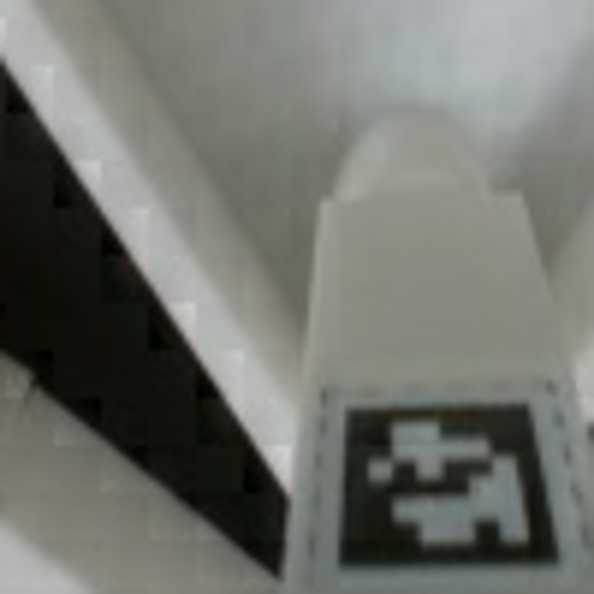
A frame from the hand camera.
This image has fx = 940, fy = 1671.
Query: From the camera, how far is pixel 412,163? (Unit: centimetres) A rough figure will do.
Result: About 16 centimetres
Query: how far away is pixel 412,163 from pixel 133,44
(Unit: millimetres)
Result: About 50 millimetres
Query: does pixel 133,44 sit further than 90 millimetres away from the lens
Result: Yes
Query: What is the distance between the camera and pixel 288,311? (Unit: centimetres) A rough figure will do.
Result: About 17 centimetres
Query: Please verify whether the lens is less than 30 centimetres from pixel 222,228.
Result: Yes
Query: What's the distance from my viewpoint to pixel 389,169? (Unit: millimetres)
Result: About 160 millimetres
